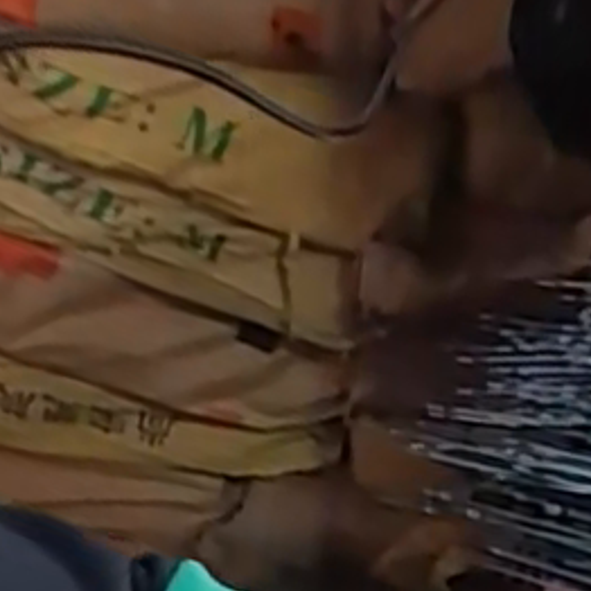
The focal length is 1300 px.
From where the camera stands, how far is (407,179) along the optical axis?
3.801ft

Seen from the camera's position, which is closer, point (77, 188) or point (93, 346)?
point (77, 188)

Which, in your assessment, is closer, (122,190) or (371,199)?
(371,199)

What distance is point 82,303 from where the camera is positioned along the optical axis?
148.9 centimetres

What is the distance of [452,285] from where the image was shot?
120.6cm

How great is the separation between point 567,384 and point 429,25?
21.43 inches

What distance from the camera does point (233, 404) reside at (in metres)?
1.502

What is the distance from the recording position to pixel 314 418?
1.494 meters

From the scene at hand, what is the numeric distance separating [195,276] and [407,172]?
0.318 meters

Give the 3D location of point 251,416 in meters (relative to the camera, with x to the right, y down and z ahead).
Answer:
(-0.051, 0.140, 1.509)

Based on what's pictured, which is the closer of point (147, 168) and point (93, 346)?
point (147, 168)

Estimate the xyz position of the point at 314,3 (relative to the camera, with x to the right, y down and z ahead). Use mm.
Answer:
(16, -249, 1128)

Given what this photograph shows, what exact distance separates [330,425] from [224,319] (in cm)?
17.4

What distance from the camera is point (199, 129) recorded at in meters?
1.263

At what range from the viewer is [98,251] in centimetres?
140.8

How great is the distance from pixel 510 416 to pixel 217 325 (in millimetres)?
934

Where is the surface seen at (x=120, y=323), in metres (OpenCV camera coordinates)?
(-0.200, 0.032, 1.491)

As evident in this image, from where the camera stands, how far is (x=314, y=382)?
57.96 inches

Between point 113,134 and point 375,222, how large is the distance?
277 mm

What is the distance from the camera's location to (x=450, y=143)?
1.228 metres

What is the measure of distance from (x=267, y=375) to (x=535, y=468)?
3.183ft

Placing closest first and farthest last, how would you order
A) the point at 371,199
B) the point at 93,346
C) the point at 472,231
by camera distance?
the point at 371,199 → the point at 472,231 → the point at 93,346

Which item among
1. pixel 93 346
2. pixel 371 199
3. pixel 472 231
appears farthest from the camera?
pixel 93 346
